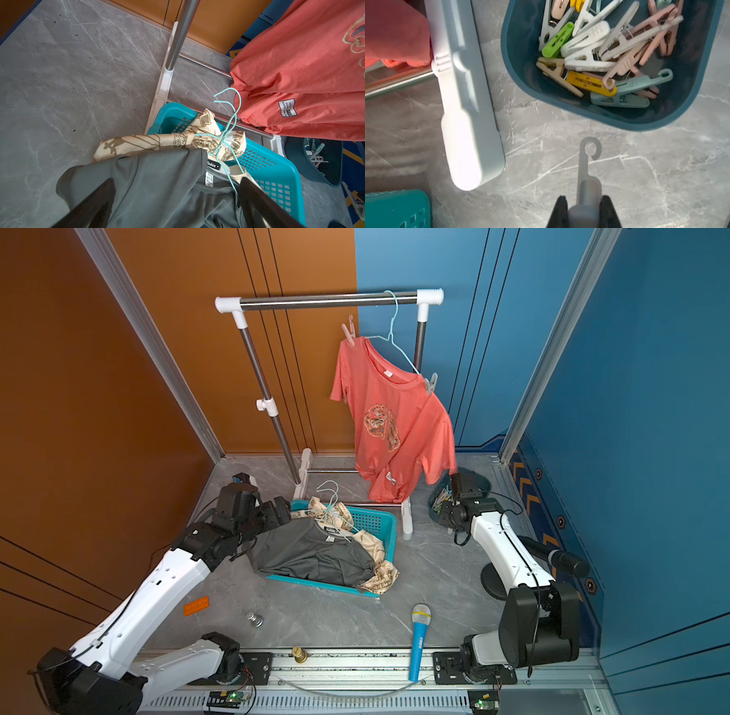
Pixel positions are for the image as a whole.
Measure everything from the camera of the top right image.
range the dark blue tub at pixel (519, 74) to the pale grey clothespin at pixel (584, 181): 10.8 cm
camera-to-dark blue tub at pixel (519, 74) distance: 18.1 cm
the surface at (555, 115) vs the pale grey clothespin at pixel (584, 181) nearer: The pale grey clothespin at pixel (584, 181)
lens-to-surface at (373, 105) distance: 30.9 cm
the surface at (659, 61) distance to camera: 19.7 cm
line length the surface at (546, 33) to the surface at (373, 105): 24.3 cm
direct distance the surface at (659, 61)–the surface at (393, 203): 28.7 cm
